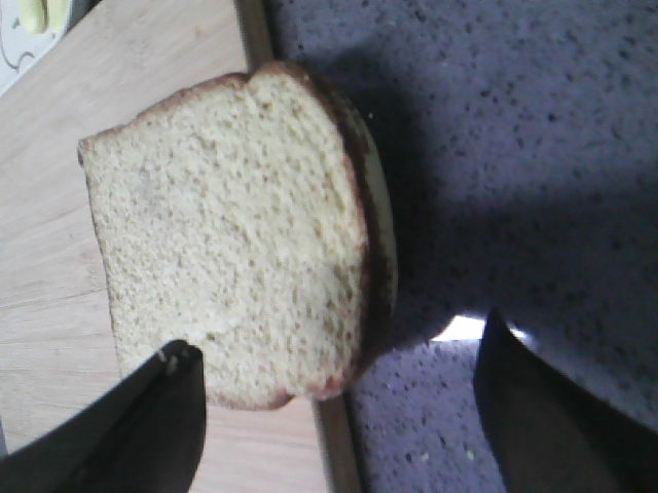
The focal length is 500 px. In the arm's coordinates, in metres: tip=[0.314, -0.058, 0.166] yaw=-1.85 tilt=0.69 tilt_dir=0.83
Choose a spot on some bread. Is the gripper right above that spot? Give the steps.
Bread: at (239, 199)
Where the gripper would land: (444, 322)
Gap right in the picture ≈ -0.056 m
Gap up in the picture ≈ 0.041 m
Picture right, in the arm's axes = (cos(yaw), sin(yaw)) = (cos(-1.85), sin(-1.85)) = (-0.276, -0.961)
Picture up, in the arm's axes = (-sin(yaw), cos(yaw)) = (0.961, -0.276)
Move = gap right · picture right + gap up · picture up = -0.056 · (-0.276, -0.961) + 0.041 · (0.961, -0.276) = (0.055, 0.042) m
New position = tip + move = (0.314, -0.058) + (0.055, 0.042) = (0.369, -0.016) m
Length of the move = √(0.055² + 0.042²) = 0.069 m
Lined up (within 0.02 m)? 0.069 ≥ 0.02, so no
